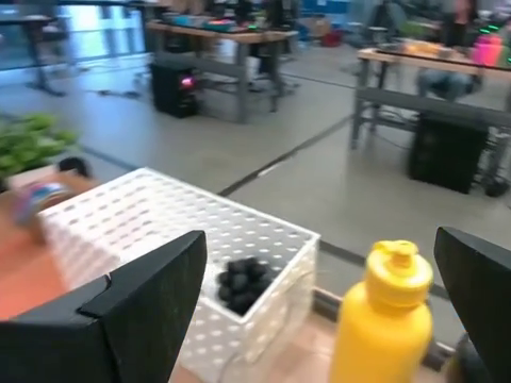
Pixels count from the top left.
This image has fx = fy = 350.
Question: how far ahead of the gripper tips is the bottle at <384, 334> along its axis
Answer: roughly 104 mm

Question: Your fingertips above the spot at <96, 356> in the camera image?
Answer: yes

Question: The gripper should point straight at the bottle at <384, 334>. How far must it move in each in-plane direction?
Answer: 54 mm right, 135 mm down

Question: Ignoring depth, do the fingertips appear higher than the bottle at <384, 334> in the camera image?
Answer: yes

